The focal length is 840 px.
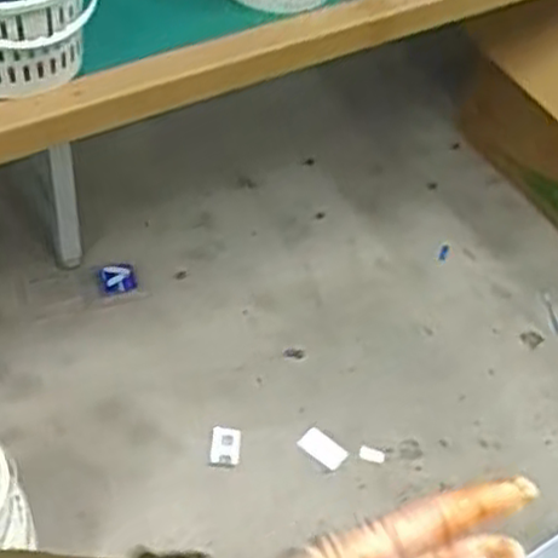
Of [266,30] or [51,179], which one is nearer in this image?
[266,30]

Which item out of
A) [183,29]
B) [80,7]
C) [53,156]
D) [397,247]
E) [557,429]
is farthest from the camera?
[397,247]

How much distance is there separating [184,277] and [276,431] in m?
0.375

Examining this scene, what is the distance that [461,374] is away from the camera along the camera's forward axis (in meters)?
1.589

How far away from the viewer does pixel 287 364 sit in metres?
1.562

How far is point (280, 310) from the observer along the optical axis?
1659mm

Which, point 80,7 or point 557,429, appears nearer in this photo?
point 80,7

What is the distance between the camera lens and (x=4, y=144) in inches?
34.89

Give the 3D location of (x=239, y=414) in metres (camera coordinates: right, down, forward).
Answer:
(-0.070, 0.238, 1.483)

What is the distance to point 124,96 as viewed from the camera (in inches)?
37.67

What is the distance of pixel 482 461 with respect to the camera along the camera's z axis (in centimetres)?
150.2

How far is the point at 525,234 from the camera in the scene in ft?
6.265

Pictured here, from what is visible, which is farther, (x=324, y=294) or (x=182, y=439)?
(x=324, y=294)

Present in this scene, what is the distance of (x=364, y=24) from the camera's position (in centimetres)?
114.1

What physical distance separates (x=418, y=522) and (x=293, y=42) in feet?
2.763

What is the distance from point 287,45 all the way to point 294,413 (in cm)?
69.9

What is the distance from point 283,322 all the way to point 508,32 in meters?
0.666

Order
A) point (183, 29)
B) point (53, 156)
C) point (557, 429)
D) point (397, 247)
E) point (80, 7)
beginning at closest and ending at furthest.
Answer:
point (80, 7) < point (183, 29) < point (53, 156) < point (557, 429) < point (397, 247)

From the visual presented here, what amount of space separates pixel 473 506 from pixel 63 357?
1346 mm

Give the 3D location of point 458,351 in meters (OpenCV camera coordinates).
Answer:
(0.340, 0.138, 1.623)

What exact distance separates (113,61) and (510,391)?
38.84 inches

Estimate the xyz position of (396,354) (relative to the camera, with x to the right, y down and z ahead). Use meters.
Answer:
(0.220, 0.141, 1.598)

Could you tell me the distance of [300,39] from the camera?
1.062 m
